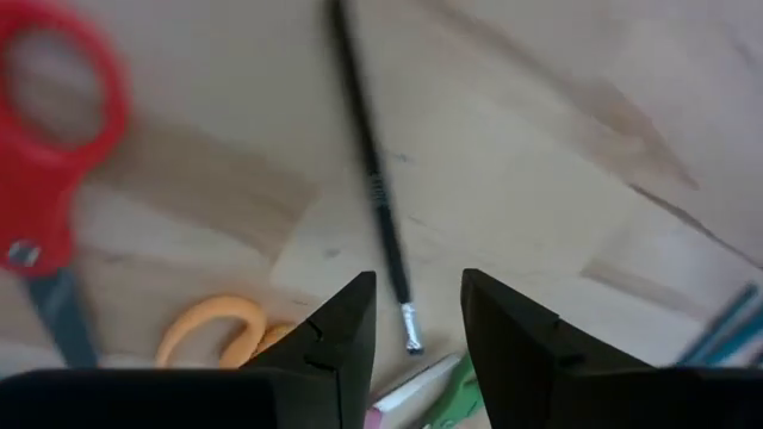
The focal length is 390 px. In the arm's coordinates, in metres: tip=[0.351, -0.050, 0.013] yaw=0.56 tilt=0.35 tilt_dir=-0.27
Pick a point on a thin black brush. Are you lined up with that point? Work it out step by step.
Thin black brush: at (372, 179)
Going straight down, the gripper lands at: (394, 227)
Offset right in the picture ≈ -0.007 m
Offset up in the picture ≈ 0.020 m
Picture right, in the arm's axes = (cos(yaw), sin(yaw)) = (cos(0.56), sin(0.56)) = (0.847, 0.531)
Picture up, in the arm's axes = (-sin(yaw), cos(yaw)) = (-0.531, 0.847)
Move = offset right × picture right + offset up × picture up = -0.007 × (0.847, 0.531) + 0.020 × (-0.531, 0.847) = (-0.017, 0.013) m
Goal = tip + move = (0.351, -0.050) + (-0.017, 0.013) = (0.334, -0.037) m
Length of the move = √((-0.017)² + 0.013²) = 0.021 m
Lined up (within 0.02 m)? 0.021 ≥ 0.02, so no
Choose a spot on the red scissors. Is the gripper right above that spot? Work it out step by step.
Red scissors: at (49, 120)
Going straight down, the gripper lands at: (394, 227)
Offset right in the picture ≈ -0.083 m
Offset up in the picture ≈ 0.046 m
Picture right, in the arm's axes = (cos(yaw), sin(yaw)) = (cos(0.56), sin(0.56)) = (0.847, 0.531)
Picture up, in the arm's axes = (-sin(yaw), cos(yaw)) = (-0.531, 0.847)
Move = offset right × picture right + offset up × picture up = -0.083 × (0.847, 0.531) + 0.046 × (-0.531, 0.847) = (-0.095, -0.005) m
Goal = tip + move = (0.351, -0.050) + (-0.095, -0.005) = (0.256, -0.055) m
Length of the move = √((-0.095)² + (-0.005)²) = 0.095 m
Lined up (within 0.02 m)? 0.095 ≥ 0.02, so no
